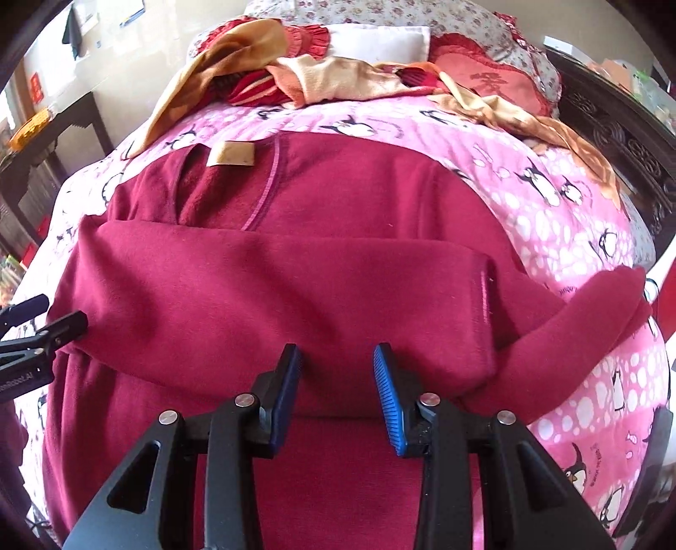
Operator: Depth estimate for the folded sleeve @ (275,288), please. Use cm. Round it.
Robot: 14
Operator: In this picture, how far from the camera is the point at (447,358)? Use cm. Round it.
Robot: 11
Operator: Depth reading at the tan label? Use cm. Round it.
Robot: 17
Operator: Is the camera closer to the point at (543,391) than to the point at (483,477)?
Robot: no
